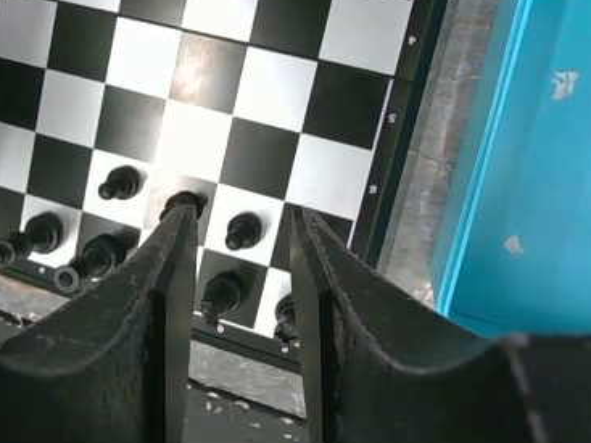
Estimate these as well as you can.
Query: Splitting the photo into two halves along a vertical line through the gripper, is the black pawn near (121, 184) found in the left or right part?
Result: left
Query: Someone who gets it right says the black pawn is on which side of the gripper in the camera view, left or right?
Result: left
